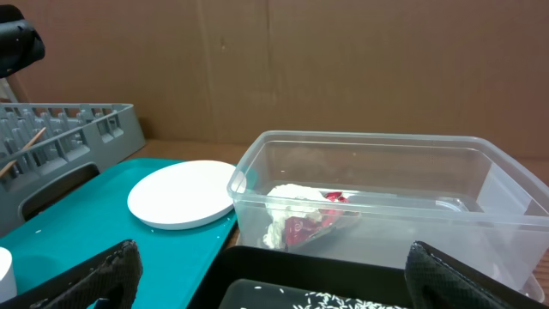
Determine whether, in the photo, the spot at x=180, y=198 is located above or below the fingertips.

above

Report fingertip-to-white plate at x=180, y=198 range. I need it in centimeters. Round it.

39

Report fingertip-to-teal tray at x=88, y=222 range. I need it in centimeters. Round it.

43

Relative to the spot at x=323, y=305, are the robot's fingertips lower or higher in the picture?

higher

